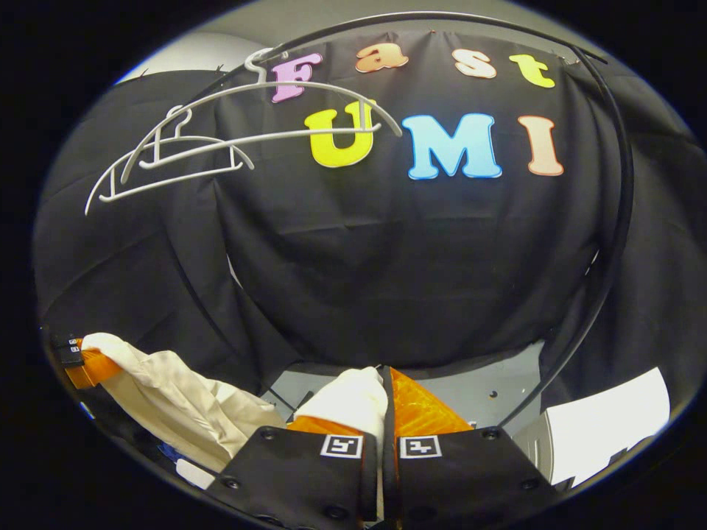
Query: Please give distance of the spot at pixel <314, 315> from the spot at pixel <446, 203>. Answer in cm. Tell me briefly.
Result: Looks like 83.7 cm.
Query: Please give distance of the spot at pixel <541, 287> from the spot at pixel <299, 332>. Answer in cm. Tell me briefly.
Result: Looks like 126.6 cm.
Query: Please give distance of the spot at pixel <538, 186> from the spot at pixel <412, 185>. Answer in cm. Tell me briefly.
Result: Looks like 51.1 cm.
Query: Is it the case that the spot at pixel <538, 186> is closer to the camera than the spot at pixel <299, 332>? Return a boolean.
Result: True
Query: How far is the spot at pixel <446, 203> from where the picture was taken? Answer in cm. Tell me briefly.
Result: 78.7 cm.
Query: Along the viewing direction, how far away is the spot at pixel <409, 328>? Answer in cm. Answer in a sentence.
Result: It's roughly 106.8 cm from the lens.
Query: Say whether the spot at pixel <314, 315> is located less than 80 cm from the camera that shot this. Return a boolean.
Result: False
